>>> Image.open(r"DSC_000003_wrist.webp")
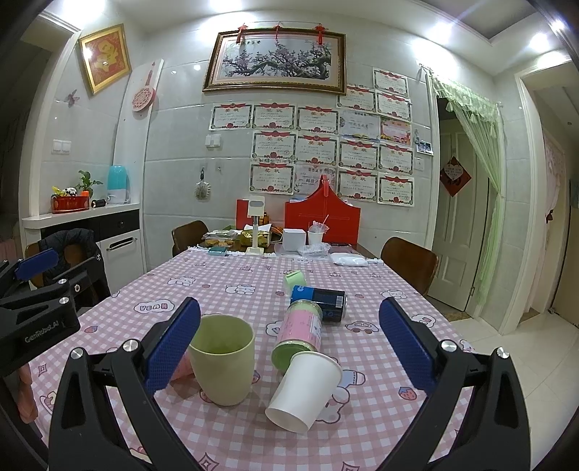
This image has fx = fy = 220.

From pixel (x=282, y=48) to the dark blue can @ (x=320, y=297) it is 162.2 cm.
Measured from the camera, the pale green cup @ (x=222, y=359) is 18.6 cm away.
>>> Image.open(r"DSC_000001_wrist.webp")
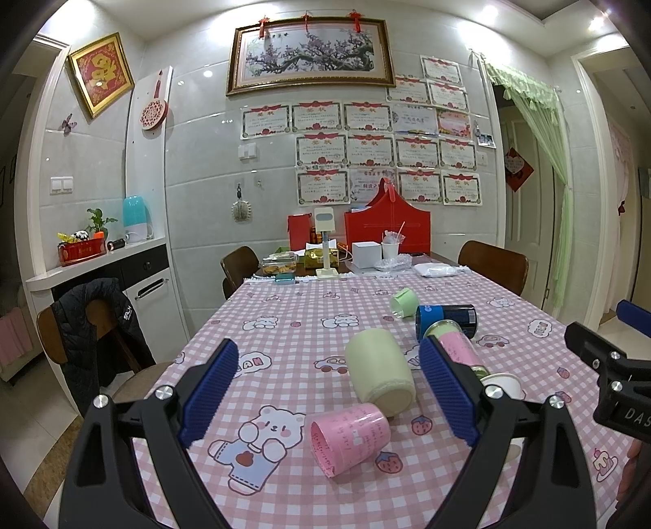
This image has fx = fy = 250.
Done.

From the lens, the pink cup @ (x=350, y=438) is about 18.7 cm away.
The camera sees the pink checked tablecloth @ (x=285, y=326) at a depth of 52.3 cm.
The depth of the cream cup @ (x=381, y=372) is 25.9 cm.
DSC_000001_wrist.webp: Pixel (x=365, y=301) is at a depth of 63.3 cm.
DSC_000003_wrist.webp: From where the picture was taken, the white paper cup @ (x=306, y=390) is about 19.8 cm away.
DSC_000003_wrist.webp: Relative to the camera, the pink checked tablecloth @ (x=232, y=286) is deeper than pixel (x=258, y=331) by 18.7 cm.
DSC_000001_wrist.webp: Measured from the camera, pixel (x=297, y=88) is 112.1 cm away.
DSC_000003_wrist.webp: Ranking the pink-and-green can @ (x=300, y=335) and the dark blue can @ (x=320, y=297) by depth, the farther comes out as the dark blue can.
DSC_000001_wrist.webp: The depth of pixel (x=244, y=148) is 120.7 cm.
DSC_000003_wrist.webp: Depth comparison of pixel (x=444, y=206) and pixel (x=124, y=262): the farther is pixel (x=444, y=206).
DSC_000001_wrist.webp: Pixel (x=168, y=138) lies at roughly 115.4 cm from the camera.
